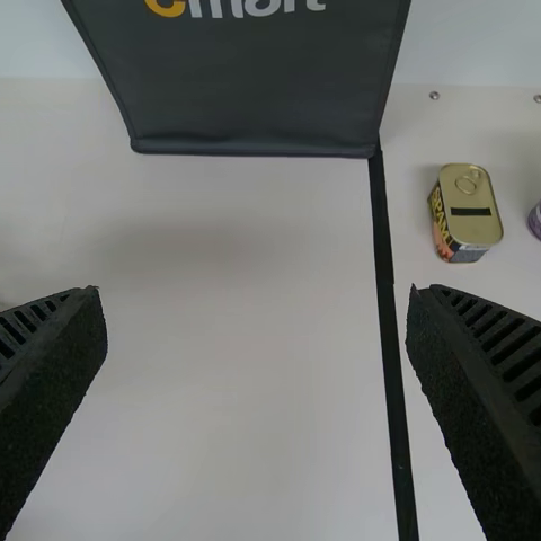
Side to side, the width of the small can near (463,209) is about 6.5 cm.
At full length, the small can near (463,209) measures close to 10.9 cm.
